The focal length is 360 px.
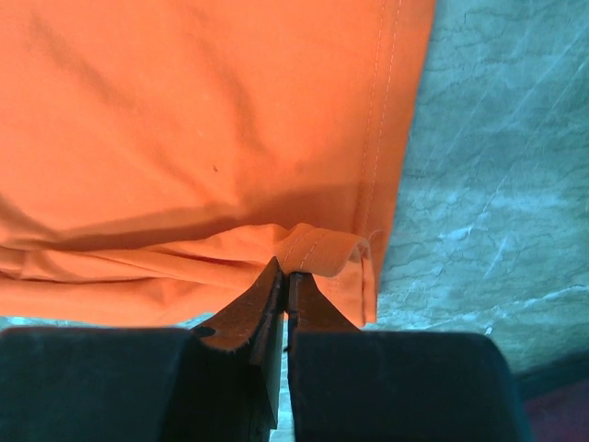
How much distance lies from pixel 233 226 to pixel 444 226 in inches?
4.36

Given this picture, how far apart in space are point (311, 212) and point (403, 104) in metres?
0.066

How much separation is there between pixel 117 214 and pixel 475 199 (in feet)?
0.603

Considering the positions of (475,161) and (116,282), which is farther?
(116,282)

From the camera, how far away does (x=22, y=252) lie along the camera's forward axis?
0.663 feet

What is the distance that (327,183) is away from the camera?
0.573 feet

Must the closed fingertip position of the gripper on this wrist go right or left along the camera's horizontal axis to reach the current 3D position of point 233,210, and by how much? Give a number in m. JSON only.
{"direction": "left", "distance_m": 0.029}

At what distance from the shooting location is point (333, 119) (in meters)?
0.159

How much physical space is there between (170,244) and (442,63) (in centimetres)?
15.6

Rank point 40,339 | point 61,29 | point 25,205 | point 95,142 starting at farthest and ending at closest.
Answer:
point 25,205 > point 95,142 > point 61,29 > point 40,339

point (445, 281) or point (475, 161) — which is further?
point (445, 281)

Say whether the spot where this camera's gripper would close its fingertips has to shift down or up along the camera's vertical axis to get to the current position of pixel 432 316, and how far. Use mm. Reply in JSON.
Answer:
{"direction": "down", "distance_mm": 42}

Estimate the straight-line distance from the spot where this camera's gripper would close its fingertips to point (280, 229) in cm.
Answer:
2.9

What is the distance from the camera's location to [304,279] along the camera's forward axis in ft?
0.371

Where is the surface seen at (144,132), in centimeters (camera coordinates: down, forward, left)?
(-3.9, 16.3, 7.1)

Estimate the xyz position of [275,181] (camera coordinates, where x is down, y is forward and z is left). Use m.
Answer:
(-0.018, 0.175, 0.013)

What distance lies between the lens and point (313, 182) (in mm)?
175

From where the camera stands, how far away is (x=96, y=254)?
0.198 meters

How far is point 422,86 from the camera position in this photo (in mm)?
152

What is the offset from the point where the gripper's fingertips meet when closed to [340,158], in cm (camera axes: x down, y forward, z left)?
(-4.6, 1.9, -2.3)

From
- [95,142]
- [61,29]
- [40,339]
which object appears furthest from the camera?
[95,142]

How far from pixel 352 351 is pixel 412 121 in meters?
0.146

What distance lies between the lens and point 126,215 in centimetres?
18.9

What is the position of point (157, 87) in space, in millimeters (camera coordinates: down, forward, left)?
(-56, 153, 61)

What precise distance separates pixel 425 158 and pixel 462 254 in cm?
6.4

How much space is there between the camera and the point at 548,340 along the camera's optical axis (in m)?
0.233

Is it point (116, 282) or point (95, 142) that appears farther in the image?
point (116, 282)
